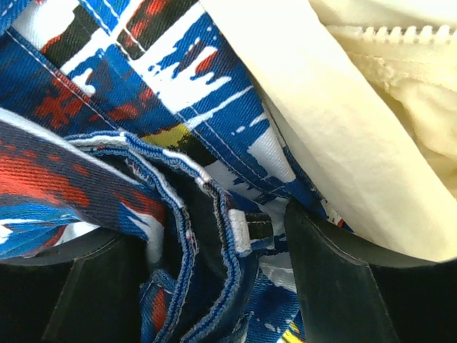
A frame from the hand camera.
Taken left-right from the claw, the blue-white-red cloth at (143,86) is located 28 mm to the left.
